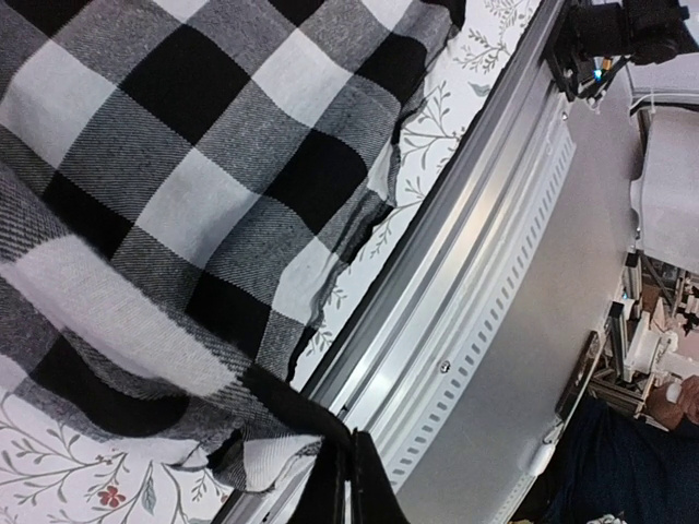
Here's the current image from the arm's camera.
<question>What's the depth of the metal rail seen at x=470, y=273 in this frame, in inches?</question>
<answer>about 11 in</answer>
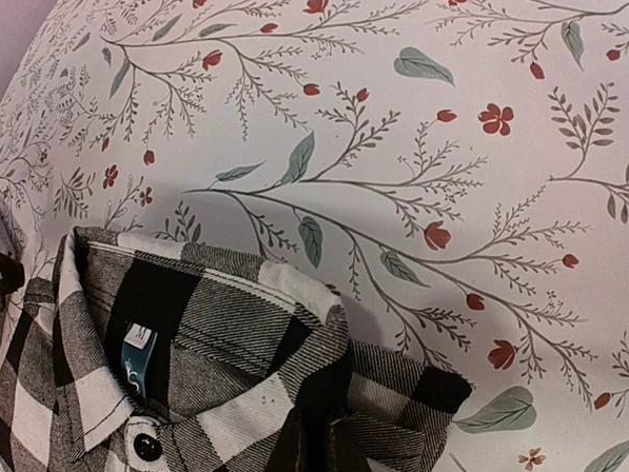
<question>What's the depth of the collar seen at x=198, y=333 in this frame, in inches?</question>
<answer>about 5 in</answer>
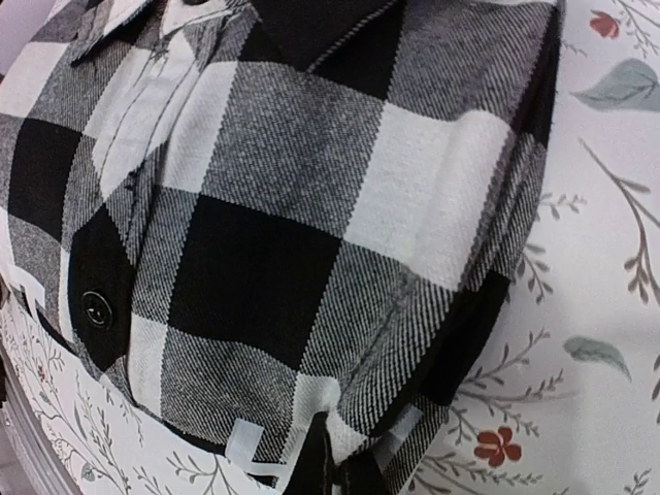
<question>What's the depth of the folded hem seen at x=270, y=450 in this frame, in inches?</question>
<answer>about 4 in</answer>
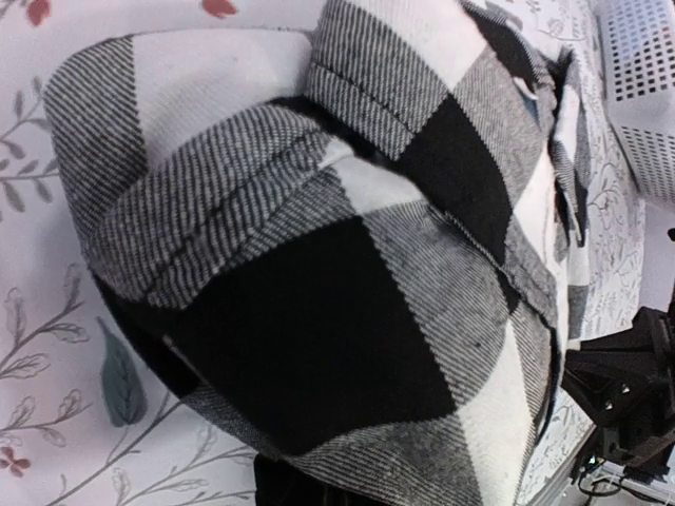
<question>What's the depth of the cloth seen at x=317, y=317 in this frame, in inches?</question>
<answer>about 2 in</answer>
